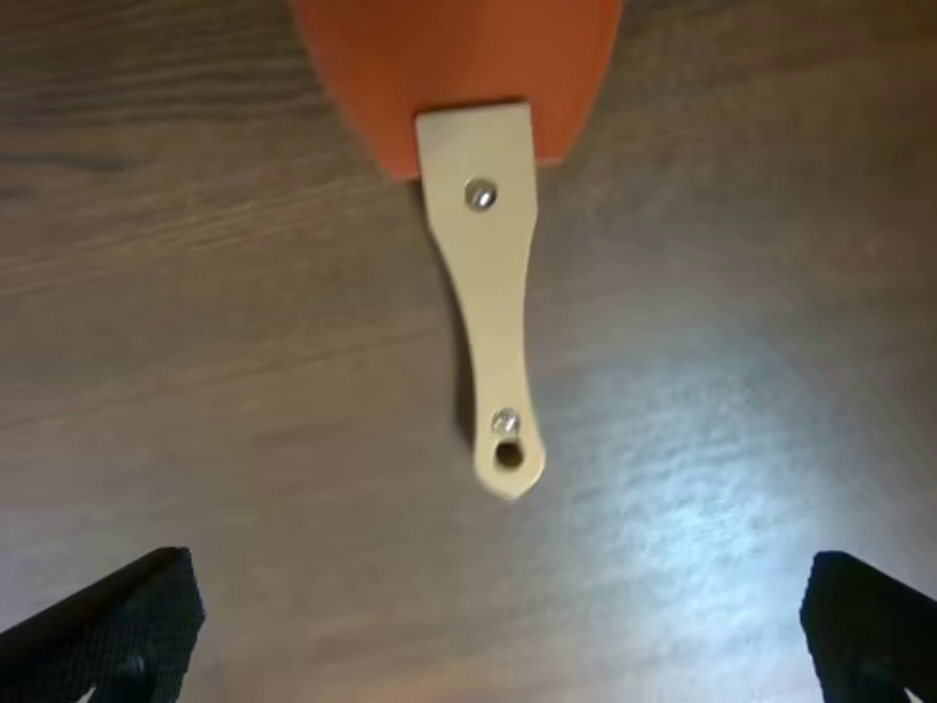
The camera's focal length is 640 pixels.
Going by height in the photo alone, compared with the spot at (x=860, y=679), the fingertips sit higher.
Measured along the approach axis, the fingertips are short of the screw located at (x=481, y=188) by 125 millimetres.
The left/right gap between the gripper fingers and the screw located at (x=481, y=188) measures 5 millimetres left.
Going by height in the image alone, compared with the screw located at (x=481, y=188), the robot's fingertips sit lower.
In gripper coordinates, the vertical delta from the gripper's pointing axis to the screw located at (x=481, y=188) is 35 millimetres up.
